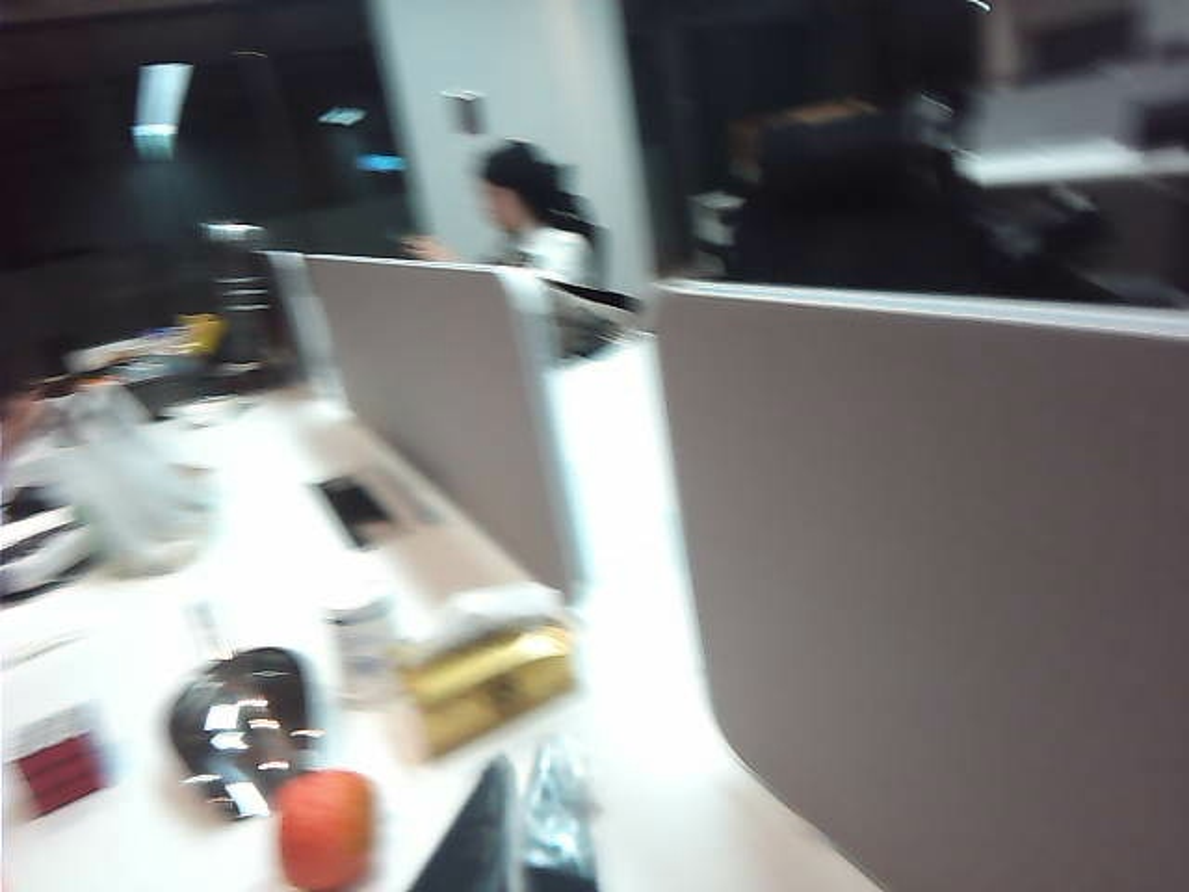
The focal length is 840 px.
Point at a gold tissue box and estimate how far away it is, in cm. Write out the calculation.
Location: (489, 679)
Edge pixels: (419, 711), (571, 651)
Span in pixels = sqrt((571 - 419)^2 + (711 - 651)^2) = 163 px
True span: about 12.5 cm
Distance from the camera = focal length * true span / span in pixels = 840 * 12.5 / 163 = 64.4 cm
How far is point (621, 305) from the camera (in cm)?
203.6
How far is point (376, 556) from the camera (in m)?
1.068
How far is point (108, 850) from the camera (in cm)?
63.3
